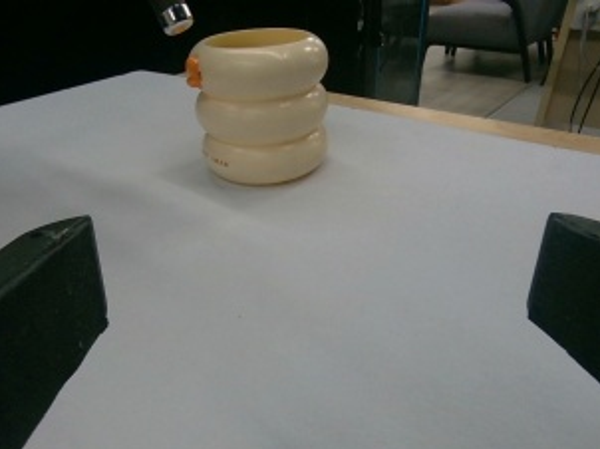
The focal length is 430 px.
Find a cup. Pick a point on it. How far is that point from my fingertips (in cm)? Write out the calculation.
Where the fingertips would meet: at (319, 271), depth ~ 11.2 cm
Cup: at (255, 68), depth ~ 28.0 cm
Ahead = object depth - fingertip depth = 28.0 - 11.2 = 16.8 cm
Right of the fingertips ~ -2.8 cm
Down from the fingertips ~ -12.0 cm
Total distance = sqrt(ahead**2 + right**2 + down**2) = sqrt(16.8**2 + (-2.8)**2 + (-12.0)**2) = 20.8 cm
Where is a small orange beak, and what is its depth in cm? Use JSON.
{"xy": [193, 74], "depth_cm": 29.7}
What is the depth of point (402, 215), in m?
0.289
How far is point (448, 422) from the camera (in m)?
0.163
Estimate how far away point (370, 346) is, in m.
0.196
